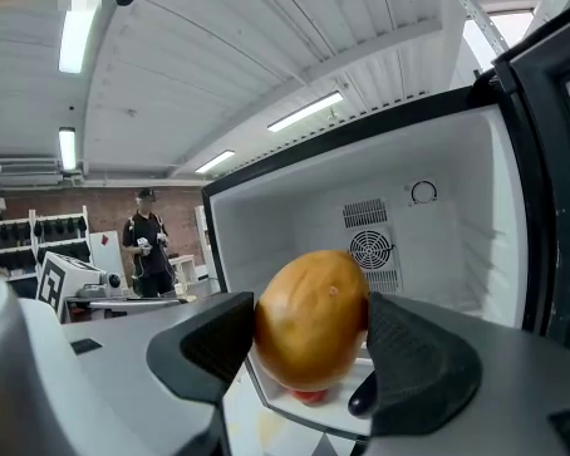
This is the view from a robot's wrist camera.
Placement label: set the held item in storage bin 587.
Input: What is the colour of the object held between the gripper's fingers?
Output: The held object is orange.
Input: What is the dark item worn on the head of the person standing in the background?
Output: A cap.
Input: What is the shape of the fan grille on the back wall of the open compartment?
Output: The fan grille is circular.
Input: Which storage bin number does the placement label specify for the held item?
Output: The label specifies storage bin 587.
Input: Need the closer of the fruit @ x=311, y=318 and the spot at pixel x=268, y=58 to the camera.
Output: The fruit @ x=311, y=318.
